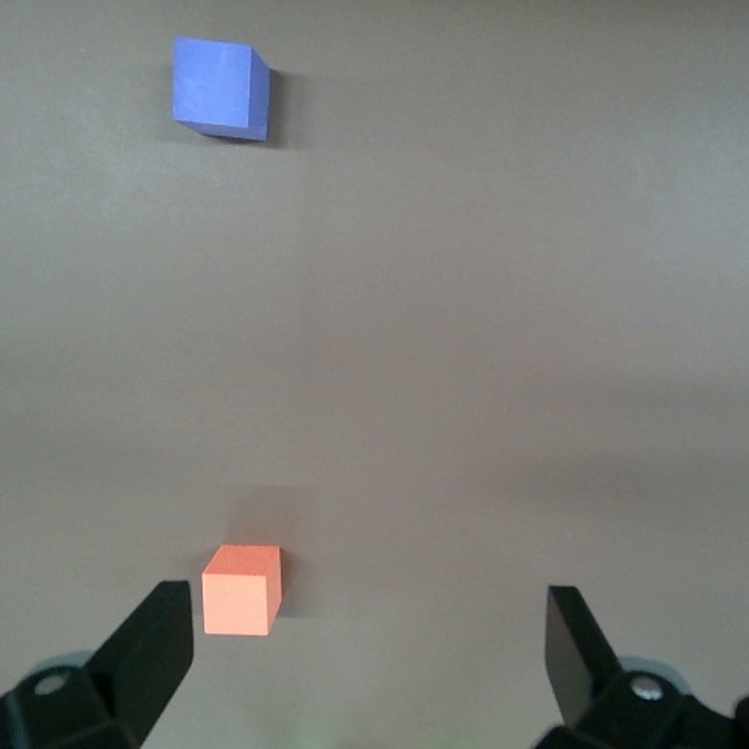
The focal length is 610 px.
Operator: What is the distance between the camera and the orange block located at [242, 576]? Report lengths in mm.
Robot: roughly 560 mm
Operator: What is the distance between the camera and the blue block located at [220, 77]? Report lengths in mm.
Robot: roughly 462 mm
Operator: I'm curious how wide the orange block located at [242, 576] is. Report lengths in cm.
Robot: roughly 7.5 cm
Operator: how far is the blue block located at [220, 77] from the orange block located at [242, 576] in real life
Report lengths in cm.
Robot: roughly 42.9 cm
